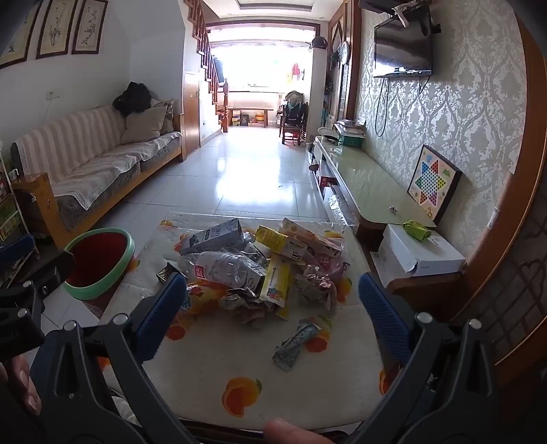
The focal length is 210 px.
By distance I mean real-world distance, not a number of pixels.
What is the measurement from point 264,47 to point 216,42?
969mm

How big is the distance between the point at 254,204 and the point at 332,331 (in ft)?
4.278

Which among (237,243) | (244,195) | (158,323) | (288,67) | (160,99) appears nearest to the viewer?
(158,323)

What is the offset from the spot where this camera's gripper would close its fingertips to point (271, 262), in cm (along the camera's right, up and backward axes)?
(-0.1, -5.7, -27.5)

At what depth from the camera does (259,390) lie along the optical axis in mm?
229

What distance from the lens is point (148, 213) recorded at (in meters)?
1.360

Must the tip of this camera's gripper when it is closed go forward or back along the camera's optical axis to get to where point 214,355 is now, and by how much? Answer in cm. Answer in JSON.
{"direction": "forward", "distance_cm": 14.5}

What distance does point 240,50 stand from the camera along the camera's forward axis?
3253 millimetres

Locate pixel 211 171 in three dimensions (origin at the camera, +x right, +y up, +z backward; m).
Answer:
(-0.629, 0.445, -2.097)

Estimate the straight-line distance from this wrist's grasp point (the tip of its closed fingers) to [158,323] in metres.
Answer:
0.077

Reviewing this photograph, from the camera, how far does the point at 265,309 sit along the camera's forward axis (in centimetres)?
33.2

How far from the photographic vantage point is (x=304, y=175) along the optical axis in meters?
2.161

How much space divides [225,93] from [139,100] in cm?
221.6

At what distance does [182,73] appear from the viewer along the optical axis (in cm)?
186.4

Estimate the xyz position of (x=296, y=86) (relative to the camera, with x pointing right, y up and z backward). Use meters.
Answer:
(0.474, 2.452, -3.509)

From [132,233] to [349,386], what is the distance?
4.555 ft

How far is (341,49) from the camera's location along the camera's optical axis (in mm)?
1809

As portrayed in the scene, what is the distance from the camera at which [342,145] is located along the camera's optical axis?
5.834 ft

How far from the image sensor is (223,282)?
0.335m

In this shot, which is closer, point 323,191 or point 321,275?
point 321,275

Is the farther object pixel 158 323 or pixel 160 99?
pixel 160 99

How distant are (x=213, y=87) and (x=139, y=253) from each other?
3.504 meters

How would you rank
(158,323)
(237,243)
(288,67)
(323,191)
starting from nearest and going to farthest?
(158,323) < (237,243) < (323,191) < (288,67)

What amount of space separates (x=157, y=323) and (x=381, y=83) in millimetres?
1820

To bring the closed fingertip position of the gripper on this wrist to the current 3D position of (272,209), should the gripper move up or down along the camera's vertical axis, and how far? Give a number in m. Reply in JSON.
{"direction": "up", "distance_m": 0.070}

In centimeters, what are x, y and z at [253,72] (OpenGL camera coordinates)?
(-37.4, 291.9, -362.1)

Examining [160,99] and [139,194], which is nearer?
[139,194]
